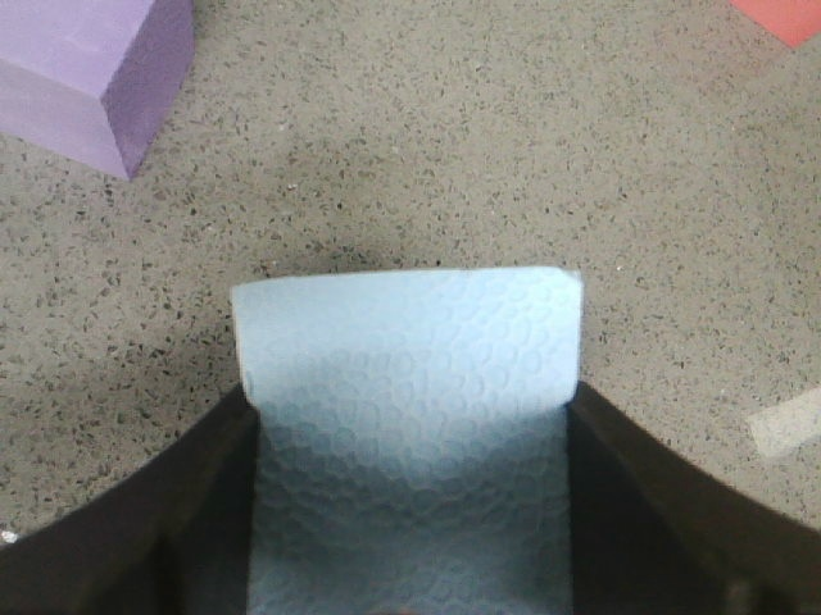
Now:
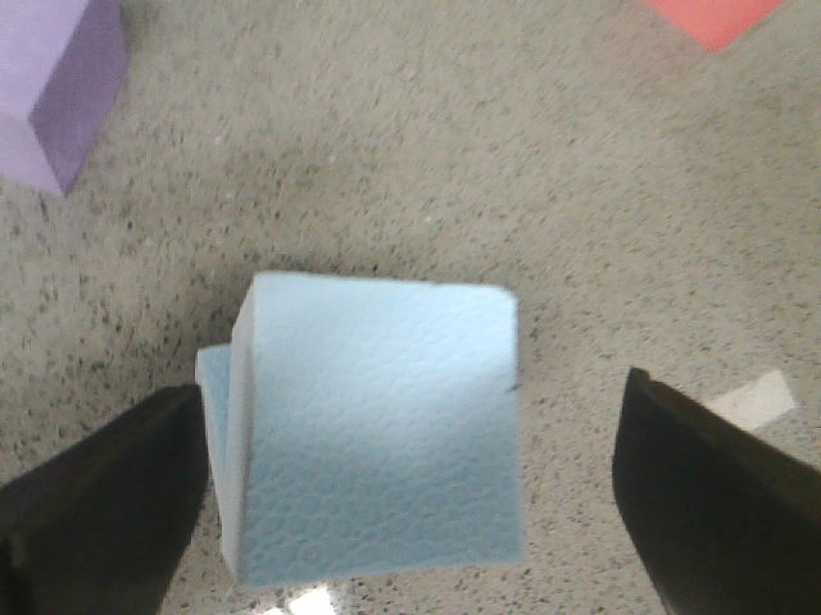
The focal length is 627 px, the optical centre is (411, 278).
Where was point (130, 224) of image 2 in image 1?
[193, 211]
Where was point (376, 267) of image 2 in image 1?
[439, 261]
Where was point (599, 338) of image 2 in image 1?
[672, 345]
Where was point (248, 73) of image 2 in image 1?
[313, 61]
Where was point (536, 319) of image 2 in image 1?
[606, 322]
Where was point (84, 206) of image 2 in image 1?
[148, 192]
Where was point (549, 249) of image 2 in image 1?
[619, 248]
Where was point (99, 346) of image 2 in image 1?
[160, 332]
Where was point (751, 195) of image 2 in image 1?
out of view
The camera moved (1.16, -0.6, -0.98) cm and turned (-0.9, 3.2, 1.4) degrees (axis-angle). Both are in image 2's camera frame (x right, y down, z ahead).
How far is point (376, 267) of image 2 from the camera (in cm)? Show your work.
In image 1: (439, 261)
Lens distortion: small
Without the rotation = (439, 261) rotated by (0.9, -3.2, -1.4) degrees = (403, 251)
Shift in x = 403 - 376 = 27 px
Pixels from centre = 403 - 411 = -8 px
Depth = (focal length · move right - pixels from centre · move ahead) / shift = (627 · 1.16 - (-8) · (-0.98)) / 27 = (727.32 - 7.84) / 27 = 719.48 / 27 = 26.6 cm
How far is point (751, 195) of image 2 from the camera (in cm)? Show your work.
In image 1: out of view, so can't triangulate
Depth ≈ 35.1 cm
